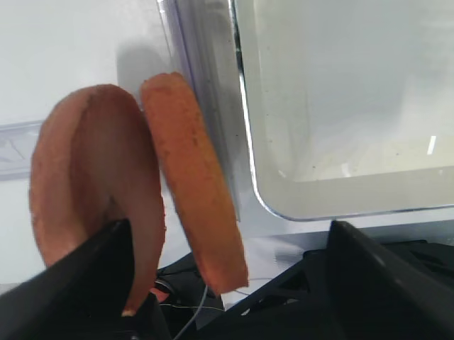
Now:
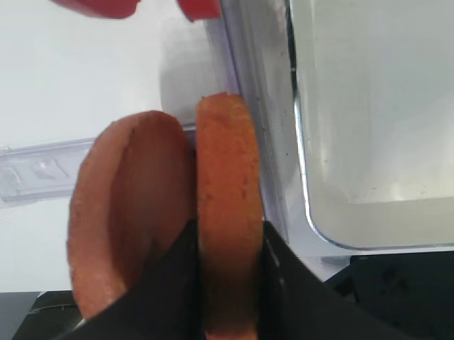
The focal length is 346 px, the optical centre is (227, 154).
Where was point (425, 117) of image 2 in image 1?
[352, 99]
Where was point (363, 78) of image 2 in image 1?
[300, 64]
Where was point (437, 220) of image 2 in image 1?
[366, 192]
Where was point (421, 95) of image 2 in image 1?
[348, 79]
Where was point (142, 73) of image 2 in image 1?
[100, 55]
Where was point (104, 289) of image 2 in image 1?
[65, 232]
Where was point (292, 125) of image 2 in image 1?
[240, 106]
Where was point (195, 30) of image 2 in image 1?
[150, 16]
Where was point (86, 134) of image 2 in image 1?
[43, 117]
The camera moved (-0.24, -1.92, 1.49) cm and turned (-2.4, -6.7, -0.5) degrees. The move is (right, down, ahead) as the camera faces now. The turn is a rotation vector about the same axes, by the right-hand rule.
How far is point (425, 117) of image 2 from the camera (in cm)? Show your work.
Match in image 1: (352, 99)
Lens distortion: small
Corrected for the turn = (352, 99) rotated by (2.4, 6.7, 0.5) degrees = (402, 82)
Shift in y = 82 - 117 = -35 px
Pixels from centre = 82 - 154 = -72 px
Depth = (focal length · move down - pixels from centre · move ahead) / shift = (346 · (-1.92) - (-72) · 1.49) / (-35) = (-664.32 - (-107.28)) / (-35) = -557.04 / (-35) = 15.9 cm
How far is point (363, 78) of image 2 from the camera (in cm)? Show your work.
Match in image 1: (300, 64)
Lens distortion: small
Corrected for the turn = (300, 64) rotated by (2.4, 6.7, 0.5) degrees = (346, 46)
Shift in y = 46 - 78 = -32 px
Pixels from centre = 46 - 154 = -108 px
Depth = (focal length · move down - pixels from centre · move ahead) / shift = (346 · (-1.92) - (-108) · 1.49) / (-32) = (-664.32 - (-160.92)) / (-32) = -503.4 / (-32) = 15.7 cm
